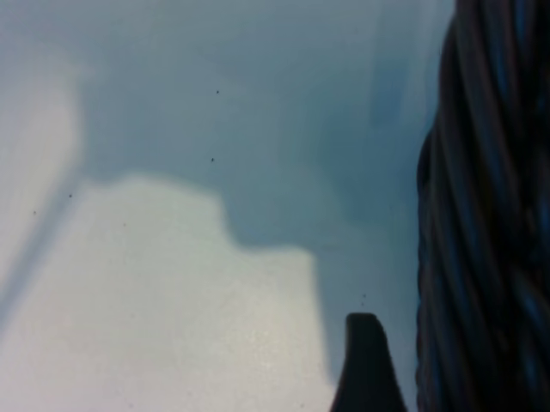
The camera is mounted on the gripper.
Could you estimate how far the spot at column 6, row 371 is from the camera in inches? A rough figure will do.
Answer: Roughly 5 inches.
